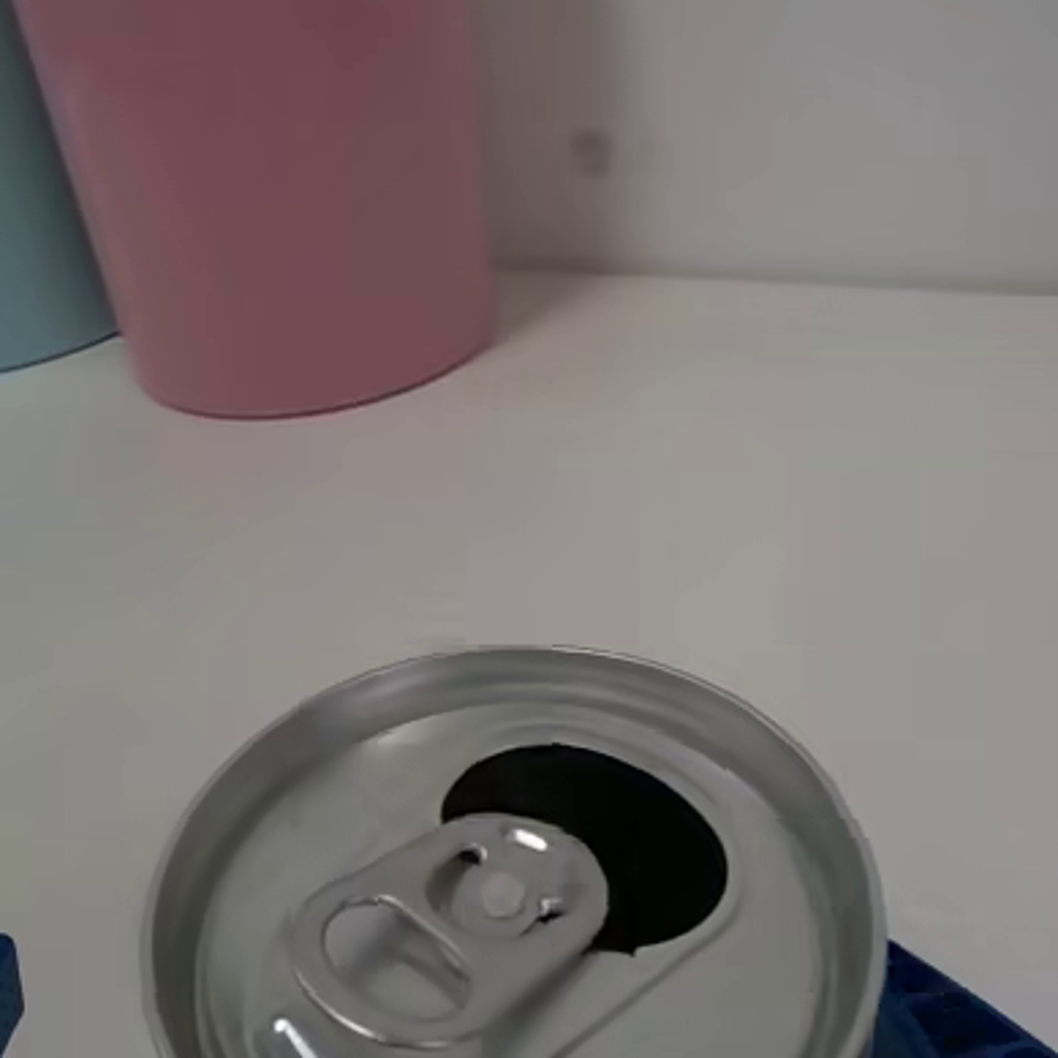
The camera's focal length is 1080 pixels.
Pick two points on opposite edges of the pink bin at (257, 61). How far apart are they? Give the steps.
Real span: about 14.1 cm
Opposite edges: (49, 98), (473, 73)
Span in the image = sqrt((473 - 49)^2 + (98 - 73)^2) = 425 px
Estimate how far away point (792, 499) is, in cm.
29.8
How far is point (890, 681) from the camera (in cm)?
23.5
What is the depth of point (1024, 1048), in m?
0.11
